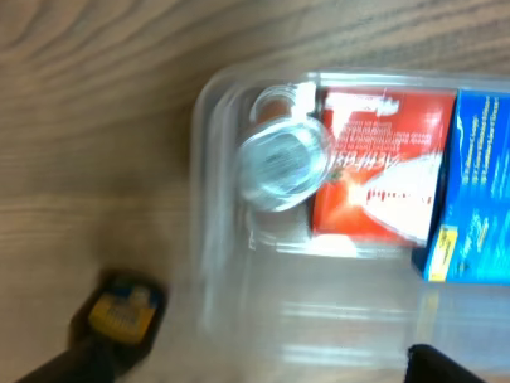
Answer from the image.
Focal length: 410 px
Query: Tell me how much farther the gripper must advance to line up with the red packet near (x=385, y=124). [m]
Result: 0.150
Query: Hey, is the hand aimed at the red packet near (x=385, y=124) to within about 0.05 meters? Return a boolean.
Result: False
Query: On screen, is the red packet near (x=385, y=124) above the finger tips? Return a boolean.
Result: True
